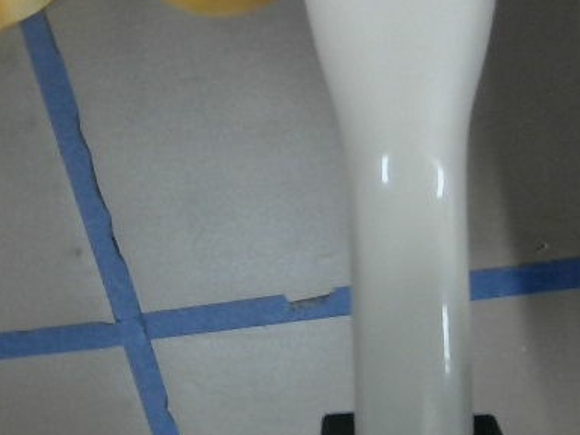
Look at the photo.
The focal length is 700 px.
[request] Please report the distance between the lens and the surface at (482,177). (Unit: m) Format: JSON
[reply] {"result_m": 0.197}
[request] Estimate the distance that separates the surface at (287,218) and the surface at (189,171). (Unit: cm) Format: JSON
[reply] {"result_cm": 3.3}
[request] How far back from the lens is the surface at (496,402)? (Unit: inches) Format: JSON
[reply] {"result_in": 8.7}
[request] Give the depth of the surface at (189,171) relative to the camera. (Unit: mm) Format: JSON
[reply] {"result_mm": 216}
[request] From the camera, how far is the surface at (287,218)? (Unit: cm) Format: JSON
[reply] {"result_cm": 21.4}
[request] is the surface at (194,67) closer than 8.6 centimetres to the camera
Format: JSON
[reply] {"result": false}
